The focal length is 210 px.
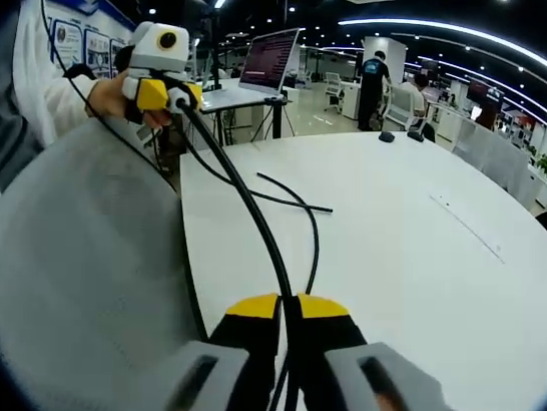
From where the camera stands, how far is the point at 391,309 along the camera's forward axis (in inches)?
9.12

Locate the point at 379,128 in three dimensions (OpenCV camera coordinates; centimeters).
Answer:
(191.7, -141.4, 334.9)

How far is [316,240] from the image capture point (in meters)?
0.34

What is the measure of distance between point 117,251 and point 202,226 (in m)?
0.18

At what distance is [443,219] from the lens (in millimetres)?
380

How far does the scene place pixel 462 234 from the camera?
13.25 inches

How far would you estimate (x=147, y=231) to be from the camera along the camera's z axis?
0.28m

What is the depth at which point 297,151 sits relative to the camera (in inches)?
24.79

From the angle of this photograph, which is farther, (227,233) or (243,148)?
(243,148)

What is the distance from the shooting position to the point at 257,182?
48.1cm

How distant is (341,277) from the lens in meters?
0.28

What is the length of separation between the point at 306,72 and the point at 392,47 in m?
2.67

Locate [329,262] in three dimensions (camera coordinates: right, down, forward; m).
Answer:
(0.083, 0.087, 0.306)

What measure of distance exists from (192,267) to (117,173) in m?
0.18

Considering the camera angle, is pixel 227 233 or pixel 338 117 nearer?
pixel 227 233

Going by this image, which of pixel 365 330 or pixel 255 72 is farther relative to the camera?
pixel 255 72

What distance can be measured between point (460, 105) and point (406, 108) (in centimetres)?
389.4

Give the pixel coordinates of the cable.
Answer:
[261,232]
